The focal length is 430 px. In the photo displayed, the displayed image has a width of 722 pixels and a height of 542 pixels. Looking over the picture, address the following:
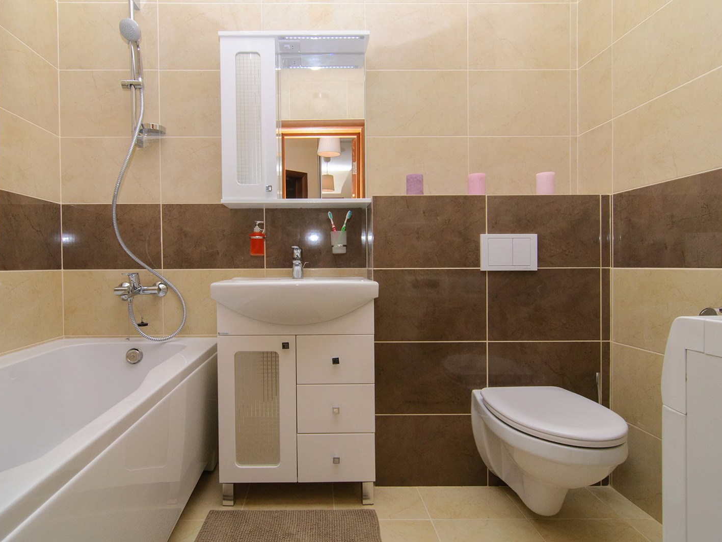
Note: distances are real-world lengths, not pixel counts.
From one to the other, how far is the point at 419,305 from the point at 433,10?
132 centimetres

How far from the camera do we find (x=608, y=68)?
5.60ft

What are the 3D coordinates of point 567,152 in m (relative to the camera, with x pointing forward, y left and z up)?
(1.94, -0.93, 0.54)

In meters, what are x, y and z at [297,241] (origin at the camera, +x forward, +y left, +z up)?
(1.97, 0.28, 0.13)

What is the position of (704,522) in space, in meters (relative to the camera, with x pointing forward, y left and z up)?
(0.57, -0.46, -0.34)

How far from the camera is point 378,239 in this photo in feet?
5.53

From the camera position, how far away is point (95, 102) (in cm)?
194

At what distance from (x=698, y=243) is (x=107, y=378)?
86.9 inches

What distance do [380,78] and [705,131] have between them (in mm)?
1238

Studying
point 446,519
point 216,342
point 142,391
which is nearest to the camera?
point 142,391

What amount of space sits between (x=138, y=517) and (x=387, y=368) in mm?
938

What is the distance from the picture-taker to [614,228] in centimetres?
167

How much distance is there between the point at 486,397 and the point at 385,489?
55 cm

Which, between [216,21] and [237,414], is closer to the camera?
[237,414]

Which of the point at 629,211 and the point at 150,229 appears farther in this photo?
the point at 150,229

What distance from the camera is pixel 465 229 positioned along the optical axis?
5.55 feet

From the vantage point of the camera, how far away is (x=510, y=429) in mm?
1340

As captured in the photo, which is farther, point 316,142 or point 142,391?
point 316,142

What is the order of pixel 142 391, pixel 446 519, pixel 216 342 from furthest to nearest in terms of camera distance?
pixel 216 342 → pixel 446 519 → pixel 142 391

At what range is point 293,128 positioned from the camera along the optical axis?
194 centimetres

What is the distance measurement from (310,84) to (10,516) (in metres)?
1.78

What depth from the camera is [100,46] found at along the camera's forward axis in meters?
1.93

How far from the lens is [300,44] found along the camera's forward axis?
1848 mm
